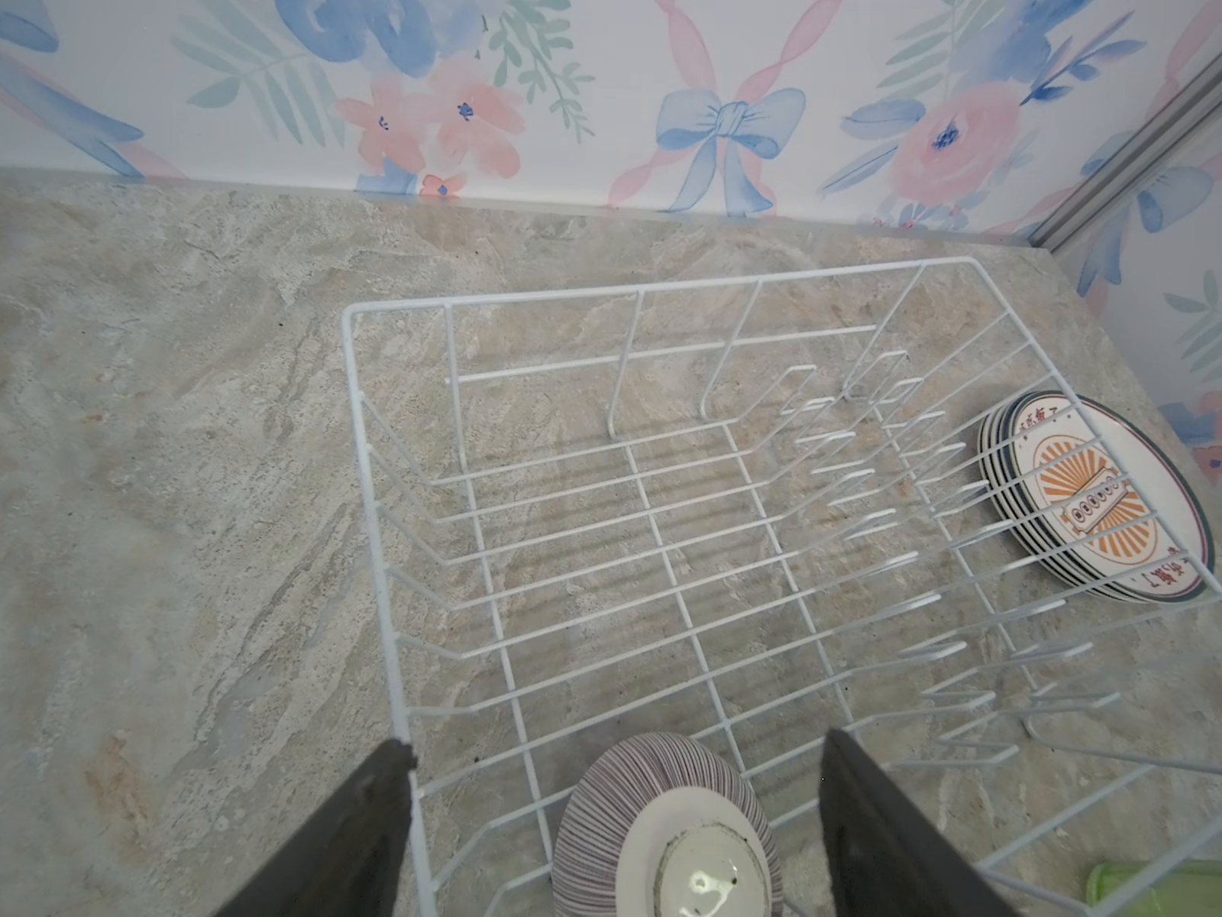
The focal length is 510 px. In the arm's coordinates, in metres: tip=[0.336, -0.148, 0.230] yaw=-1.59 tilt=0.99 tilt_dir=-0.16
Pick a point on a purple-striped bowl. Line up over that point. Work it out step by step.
Purple-striped bowl: pixel (644, 800)
Going straight down, the gripper lands at: (517, 776)
Offset right in the picture ≈ 0.053 m
Offset up in the picture ≈ -0.009 m
Picture right, in the arm's axes = (cos(yaw), sin(yaw)) = (cos(-1.59), sin(-1.59)) = (-0.019, -1.000)
Picture up, in the arm's axes = (-sin(yaw), cos(yaw)) = (1.000, -0.019)
Move = offset right × picture right + offset up × picture up = 0.053 × (-0.019, -1.000) + (-0.009) × (1.000, -0.019) = (-0.010, -0.053) m
New position = tip + move = (0.336, -0.148) + (-0.010, -0.053) = (0.326, -0.201) m
Length of the move = √((-0.010)² + (-0.053)²) = 0.054 m
Already lined up (within 0.02 m)? 0.054 ≥ 0.02, so no
